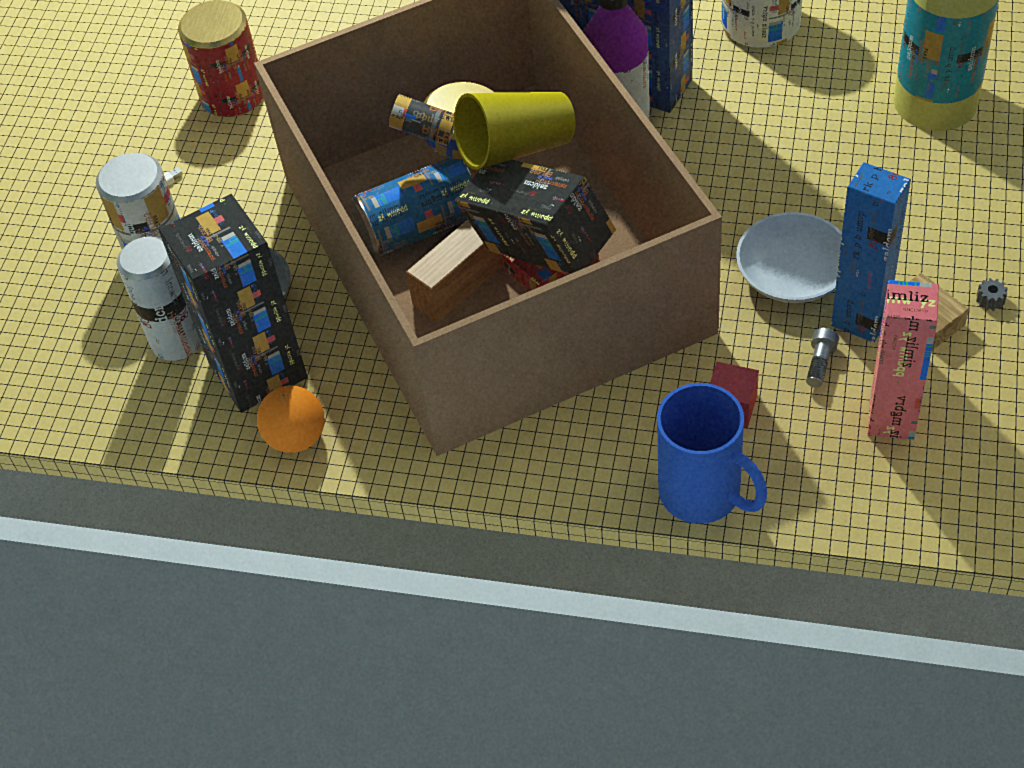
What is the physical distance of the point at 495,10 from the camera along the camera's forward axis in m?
1.751

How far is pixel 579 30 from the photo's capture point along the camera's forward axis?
1.660 meters

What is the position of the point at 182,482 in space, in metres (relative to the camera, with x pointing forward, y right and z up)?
(1.604, -0.312, -0.093)

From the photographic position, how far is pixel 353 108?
176.5 centimetres

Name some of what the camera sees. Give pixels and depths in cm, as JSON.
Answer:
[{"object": "box", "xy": [536, 215], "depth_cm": 154.5}, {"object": "bowl", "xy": [790, 256], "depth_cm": 168.6}]

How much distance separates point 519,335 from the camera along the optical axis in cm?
150.2

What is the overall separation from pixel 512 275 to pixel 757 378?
0.282 m

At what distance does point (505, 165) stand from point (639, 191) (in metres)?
0.145

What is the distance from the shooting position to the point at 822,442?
1559 millimetres

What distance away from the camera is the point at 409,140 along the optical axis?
5.983 ft

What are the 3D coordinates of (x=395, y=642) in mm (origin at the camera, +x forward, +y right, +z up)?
(1347, -93, -205)

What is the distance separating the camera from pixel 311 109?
5.709 ft

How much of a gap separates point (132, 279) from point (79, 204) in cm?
28.2

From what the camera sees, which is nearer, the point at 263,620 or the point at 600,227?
the point at 263,620

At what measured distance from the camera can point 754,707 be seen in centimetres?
131.8

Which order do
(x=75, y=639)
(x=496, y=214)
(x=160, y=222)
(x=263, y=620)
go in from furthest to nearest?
(x=160, y=222) > (x=496, y=214) > (x=75, y=639) > (x=263, y=620)

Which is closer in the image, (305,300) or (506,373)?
(506,373)

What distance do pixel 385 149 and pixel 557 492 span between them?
0.476 m
